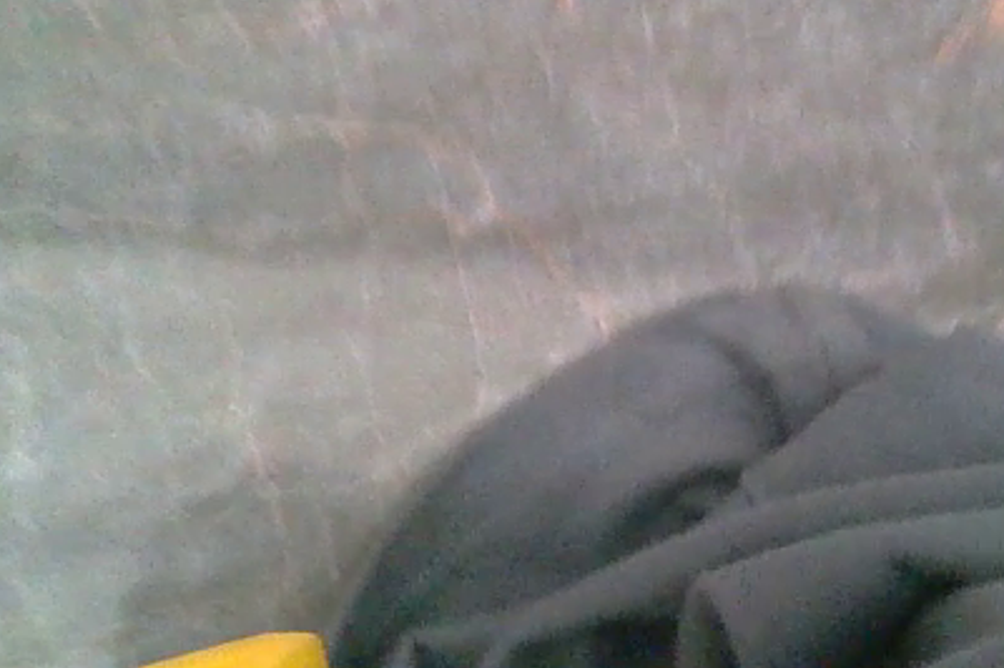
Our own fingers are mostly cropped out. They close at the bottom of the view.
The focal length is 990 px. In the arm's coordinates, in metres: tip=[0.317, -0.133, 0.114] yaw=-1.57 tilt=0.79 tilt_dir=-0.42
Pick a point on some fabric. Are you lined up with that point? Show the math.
Fabric: pixel (809, 591)
Spot straight below the gripper: (471, 608)
Gap right in the image ≈ 0.036 m
Gap up in the image ≈ 0.004 m
Image right, in the arm's axes = (cos(yaw), sin(yaw)) = (cos(-1.57), sin(-1.57)) = (0.001, -1.000)
Image up, in the arm's axes = (-sin(yaw), cos(yaw)) = (1.000, 0.001)
Move = gap right · image right + gap up · image up = 0.036 · (0.001, -1.000) + 0.004 · (1.000, 0.001) = (0.004, -0.036) m
Goal = tip + move = (0.317, -0.133) + (0.004, -0.036) = (0.321, -0.169) m
Length of the move = √(0.004² + (-0.036)²) = 0.036 m
Lined up (within 0.02 m)? 0.036 ≥ 0.02, so no
